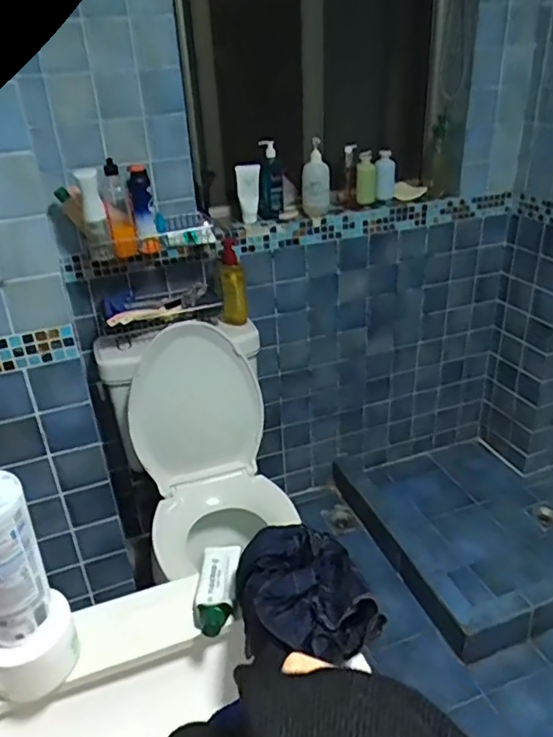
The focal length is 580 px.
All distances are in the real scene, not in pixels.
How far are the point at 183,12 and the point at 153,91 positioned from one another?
27.5 cm

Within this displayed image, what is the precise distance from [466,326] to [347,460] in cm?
61.4

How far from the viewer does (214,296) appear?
1508 millimetres

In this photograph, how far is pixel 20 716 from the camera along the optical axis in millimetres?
566

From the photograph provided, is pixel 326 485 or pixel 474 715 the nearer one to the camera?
pixel 474 715

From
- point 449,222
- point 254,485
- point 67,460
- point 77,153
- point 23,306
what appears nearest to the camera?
point 23,306

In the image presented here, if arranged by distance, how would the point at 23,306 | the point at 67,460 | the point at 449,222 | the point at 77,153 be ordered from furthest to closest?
the point at 449,222
the point at 77,153
the point at 67,460
the point at 23,306

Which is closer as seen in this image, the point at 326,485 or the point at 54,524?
the point at 54,524

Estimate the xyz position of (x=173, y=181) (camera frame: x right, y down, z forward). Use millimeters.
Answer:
(-255, -467, 1435)

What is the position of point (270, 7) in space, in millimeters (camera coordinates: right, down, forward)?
(-16, -926, 1479)

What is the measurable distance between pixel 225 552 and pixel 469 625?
3.270 ft

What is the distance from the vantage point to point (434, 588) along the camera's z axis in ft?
5.12

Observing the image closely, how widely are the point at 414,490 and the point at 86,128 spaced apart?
150.1cm

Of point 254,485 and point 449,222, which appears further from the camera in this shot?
point 449,222

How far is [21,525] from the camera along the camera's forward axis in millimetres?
498

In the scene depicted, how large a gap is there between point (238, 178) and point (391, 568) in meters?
1.20

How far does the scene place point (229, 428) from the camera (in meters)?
1.51

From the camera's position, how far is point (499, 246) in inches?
71.46

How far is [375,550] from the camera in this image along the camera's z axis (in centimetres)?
180.6

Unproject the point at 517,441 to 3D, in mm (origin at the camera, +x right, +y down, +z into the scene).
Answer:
(850, 256, 2030)

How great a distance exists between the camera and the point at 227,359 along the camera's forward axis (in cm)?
144.4

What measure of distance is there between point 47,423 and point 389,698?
1.00m

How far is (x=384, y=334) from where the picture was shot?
6.097 ft
